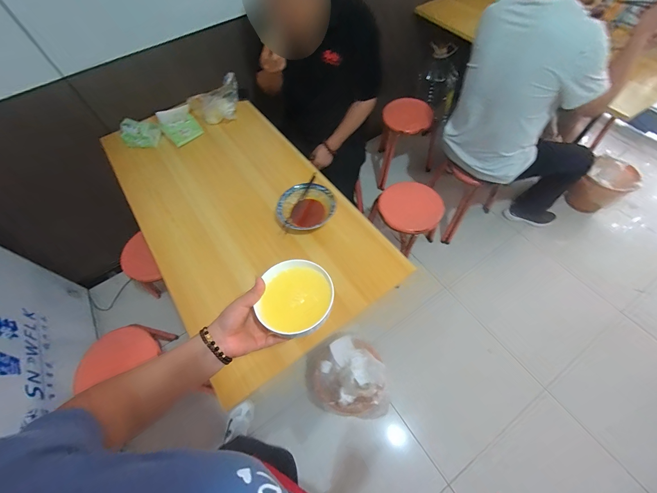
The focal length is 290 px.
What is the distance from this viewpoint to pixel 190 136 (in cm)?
111.4

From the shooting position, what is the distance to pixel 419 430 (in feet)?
4.386

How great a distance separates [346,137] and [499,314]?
3.834ft

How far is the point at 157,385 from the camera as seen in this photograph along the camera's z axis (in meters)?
0.404

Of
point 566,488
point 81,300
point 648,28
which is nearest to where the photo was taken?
point 648,28

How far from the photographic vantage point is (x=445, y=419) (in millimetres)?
1331

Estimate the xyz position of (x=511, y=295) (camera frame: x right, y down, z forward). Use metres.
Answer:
(0.939, 0.249, 1.483)

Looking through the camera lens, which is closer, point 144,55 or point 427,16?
point 144,55

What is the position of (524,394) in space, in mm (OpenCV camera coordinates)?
(862, 649, 1273)

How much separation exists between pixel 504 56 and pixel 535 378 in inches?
51.77

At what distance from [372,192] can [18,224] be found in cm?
172.3

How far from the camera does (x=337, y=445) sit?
1327 millimetres

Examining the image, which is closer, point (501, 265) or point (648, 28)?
point (648, 28)

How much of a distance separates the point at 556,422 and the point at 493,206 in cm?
112.6

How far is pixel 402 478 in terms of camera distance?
1.187 meters

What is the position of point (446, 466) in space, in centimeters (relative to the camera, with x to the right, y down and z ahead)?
(49.0, 91.1, 120.0)

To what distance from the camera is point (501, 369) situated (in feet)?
4.472

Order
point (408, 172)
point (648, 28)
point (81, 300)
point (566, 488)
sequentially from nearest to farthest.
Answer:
point (648, 28)
point (566, 488)
point (81, 300)
point (408, 172)

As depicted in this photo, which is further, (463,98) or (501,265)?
(501,265)

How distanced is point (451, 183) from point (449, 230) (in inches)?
17.51

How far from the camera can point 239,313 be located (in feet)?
1.424

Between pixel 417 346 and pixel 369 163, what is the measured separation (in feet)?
3.305

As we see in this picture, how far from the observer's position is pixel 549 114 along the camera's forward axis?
1102mm
